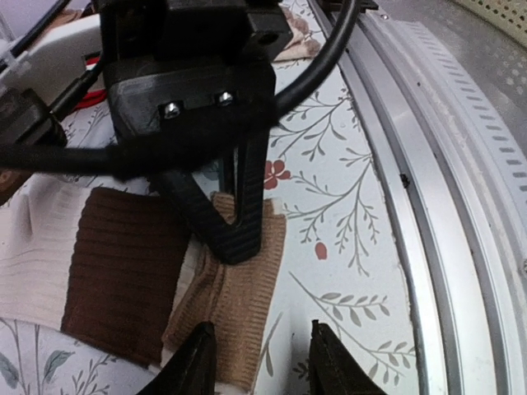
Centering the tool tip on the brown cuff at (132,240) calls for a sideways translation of 6.1 cm left.
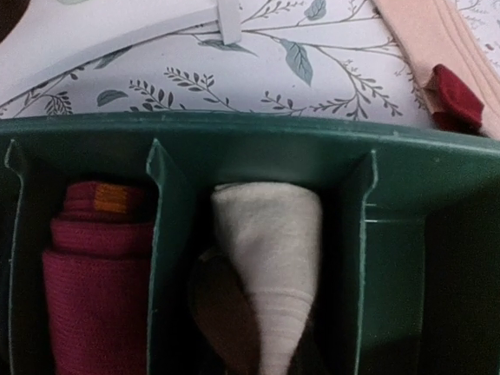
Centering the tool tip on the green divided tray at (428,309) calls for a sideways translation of 8.5 cm right.
